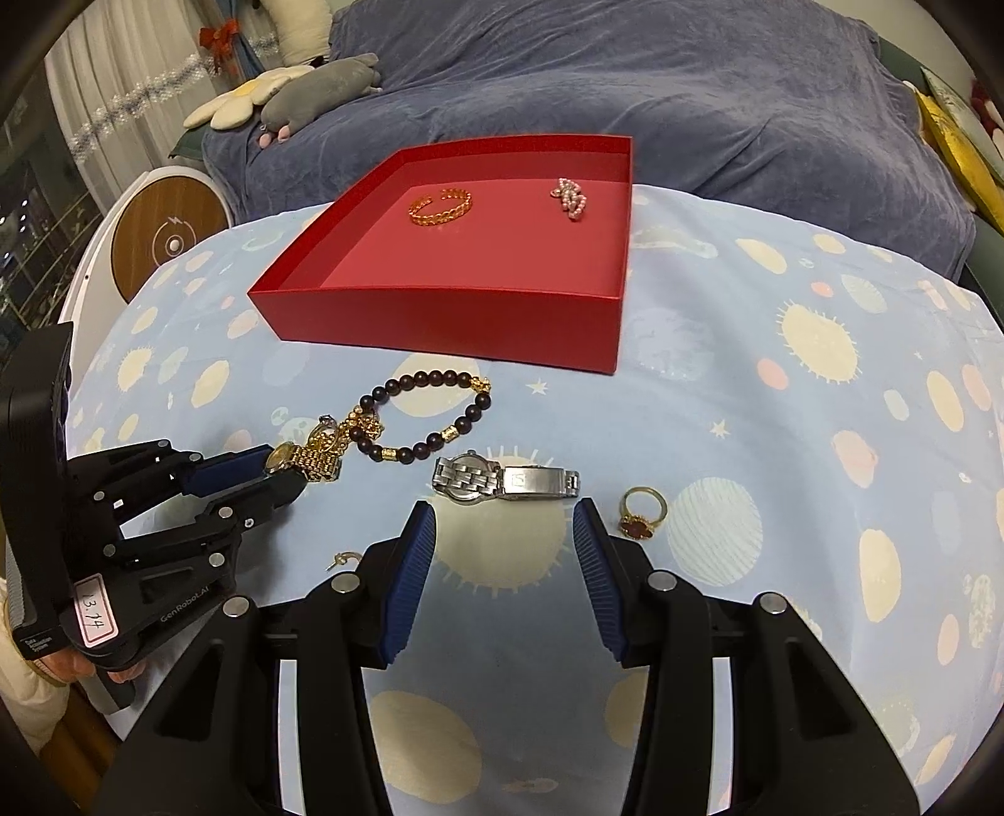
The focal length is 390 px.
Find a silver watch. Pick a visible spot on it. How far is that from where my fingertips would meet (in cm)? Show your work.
Where the fingertips would meet: pixel (505, 513), depth ≈ 12.9 cm
Silver watch: pixel (469, 477), depth ≈ 16.7 cm
Ahead = object depth − fingertip depth = 16.7 − 12.9 = 3.8 cm
Right of the fingertips ≈ -1.6 cm
Down from the fingertips ≈ -0.6 cm
Total distance = √(ahead² + right² + down²) = √(3.8² + (-1.6)² + (-0.6)²) = 4.2 cm
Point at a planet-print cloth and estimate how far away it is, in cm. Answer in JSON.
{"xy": [807, 392], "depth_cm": 16.5}
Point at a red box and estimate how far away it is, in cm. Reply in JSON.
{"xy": [469, 293], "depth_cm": 17.0}
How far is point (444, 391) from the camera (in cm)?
20.2
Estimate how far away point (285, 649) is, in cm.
6.2
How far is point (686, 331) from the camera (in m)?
0.199
